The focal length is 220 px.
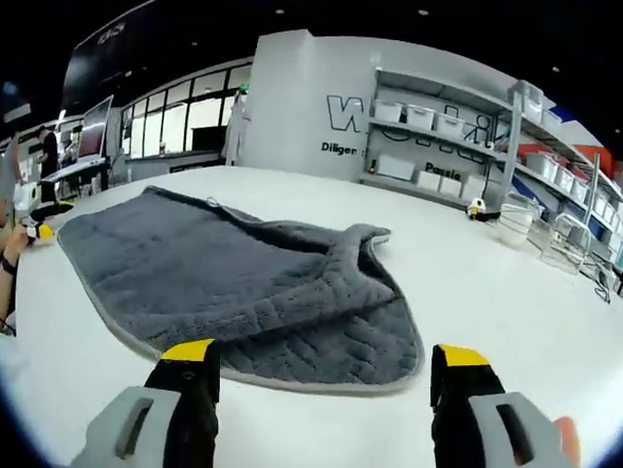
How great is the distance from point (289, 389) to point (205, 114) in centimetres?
482.4

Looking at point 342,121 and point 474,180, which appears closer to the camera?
point 474,180

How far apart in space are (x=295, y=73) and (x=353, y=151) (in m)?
1.32

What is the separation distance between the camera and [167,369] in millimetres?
67

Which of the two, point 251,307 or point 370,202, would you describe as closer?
point 251,307

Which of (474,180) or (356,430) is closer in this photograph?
(356,430)

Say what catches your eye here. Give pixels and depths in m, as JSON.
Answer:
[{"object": "tabletop", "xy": [498, 287], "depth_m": 0.266}]

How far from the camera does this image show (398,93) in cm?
213.4

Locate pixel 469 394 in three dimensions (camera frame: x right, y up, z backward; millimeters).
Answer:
(62, -63, -55)

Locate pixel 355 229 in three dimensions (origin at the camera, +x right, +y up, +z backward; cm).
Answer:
(5.7, 0.6, -28.1)

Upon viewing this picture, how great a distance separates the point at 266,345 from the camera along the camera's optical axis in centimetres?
15.2

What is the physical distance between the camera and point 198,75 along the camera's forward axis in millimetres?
3394

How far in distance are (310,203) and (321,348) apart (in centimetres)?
44.9

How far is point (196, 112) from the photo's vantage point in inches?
146.16

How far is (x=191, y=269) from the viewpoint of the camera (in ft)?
0.77

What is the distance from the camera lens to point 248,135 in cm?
274.8

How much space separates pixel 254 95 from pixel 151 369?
126.18 inches

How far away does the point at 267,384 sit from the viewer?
4.91 inches
